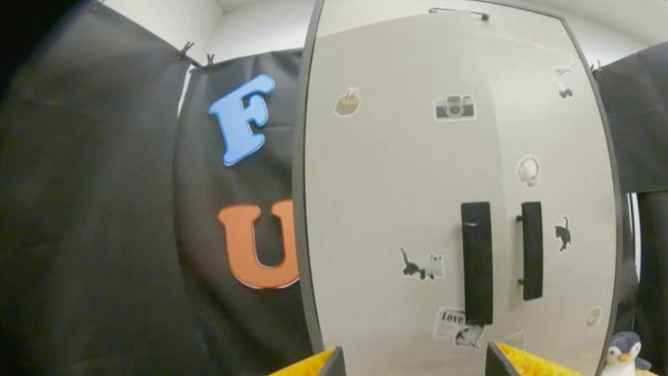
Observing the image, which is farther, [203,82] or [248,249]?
[203,82]

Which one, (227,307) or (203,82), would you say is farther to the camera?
(203,82)

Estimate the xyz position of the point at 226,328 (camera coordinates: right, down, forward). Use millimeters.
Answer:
(-269, 336, 539)

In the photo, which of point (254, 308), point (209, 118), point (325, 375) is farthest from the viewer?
point (209, 118)

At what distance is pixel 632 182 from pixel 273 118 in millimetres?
728

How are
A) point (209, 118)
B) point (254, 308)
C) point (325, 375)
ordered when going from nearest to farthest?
1. point (325, 375)
2. point (254, 308)
3. point (209, 118)

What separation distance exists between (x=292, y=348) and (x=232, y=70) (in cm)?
74.9

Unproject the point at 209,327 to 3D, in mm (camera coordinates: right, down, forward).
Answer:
(-321, 344, 550)

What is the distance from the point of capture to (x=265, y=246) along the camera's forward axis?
546 millimetres

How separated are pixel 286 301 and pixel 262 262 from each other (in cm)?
9.7

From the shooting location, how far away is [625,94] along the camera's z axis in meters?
0.274

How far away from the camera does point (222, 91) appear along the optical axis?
2.114ft

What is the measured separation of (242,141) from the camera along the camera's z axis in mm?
598

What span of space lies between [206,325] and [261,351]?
154mm

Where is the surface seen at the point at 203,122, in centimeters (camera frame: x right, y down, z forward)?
(-33.3, -18.6, 63.7)

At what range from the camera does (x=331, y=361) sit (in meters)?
0.115

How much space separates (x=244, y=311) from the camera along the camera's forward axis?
0.535 meters

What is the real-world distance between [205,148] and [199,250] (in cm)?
25.7

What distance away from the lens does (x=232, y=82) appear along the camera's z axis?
2.115ft

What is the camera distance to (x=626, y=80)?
0.855 feet

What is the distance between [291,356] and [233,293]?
7.62 inches

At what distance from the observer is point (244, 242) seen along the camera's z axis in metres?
0.557

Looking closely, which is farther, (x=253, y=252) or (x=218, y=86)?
(x=218, y=86)
